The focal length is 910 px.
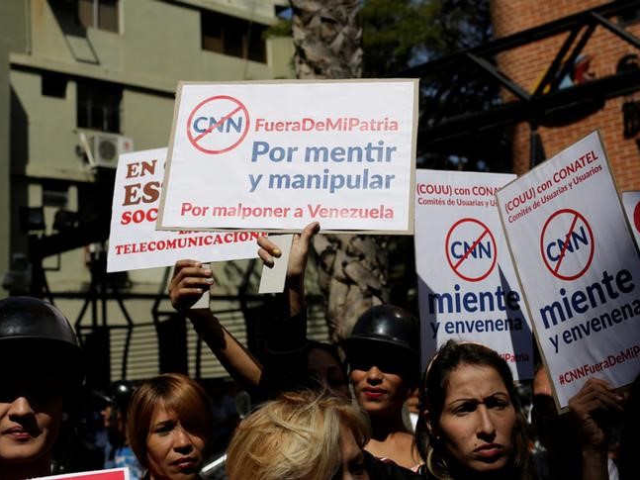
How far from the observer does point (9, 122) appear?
19.3 metres

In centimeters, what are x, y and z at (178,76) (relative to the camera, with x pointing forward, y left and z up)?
(2351, 366, 423)

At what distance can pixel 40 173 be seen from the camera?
2018cm

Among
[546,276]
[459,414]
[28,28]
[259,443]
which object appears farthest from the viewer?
[28,28]

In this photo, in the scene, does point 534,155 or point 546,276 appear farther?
point 534,155

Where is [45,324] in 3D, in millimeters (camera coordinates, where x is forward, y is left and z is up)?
(2530, 765, -235)

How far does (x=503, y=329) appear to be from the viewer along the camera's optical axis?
13.3 feet

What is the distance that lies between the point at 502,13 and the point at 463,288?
1076 cm

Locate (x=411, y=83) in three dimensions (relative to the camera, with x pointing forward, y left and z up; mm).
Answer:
(3527, -357, 606)

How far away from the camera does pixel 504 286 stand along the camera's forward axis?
4.14 metres

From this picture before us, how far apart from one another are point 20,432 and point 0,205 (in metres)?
17.2

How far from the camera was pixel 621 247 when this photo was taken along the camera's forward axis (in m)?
3.26

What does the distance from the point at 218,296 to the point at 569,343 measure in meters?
19.2

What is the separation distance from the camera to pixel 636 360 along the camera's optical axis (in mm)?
3159

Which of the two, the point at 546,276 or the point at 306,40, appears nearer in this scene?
the point at 546,276

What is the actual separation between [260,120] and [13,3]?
18474mm

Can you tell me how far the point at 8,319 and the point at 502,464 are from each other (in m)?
1.56

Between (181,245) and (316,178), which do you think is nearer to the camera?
(316,178)

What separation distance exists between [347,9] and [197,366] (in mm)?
9590

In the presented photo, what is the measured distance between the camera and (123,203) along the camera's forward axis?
4394mm

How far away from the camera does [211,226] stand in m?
3.43

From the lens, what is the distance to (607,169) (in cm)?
332

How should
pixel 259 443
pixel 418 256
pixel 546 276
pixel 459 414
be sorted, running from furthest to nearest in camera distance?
pixel 418 256 > pixel 546 276 > pixel 459 414 > pixel 259 443
